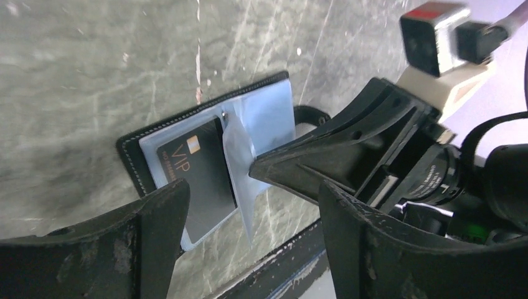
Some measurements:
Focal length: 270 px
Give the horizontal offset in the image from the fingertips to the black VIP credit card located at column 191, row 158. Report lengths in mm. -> Laterally, the black VIP credit card located at column 191, row 158 lies away from the gripper tips by 44 millimetres left.
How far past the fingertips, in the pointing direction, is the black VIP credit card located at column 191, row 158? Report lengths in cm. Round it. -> The along-axis distance from the fingertips to the black VIP credit card located at column 191, row 158 works out to 3 centimetres.
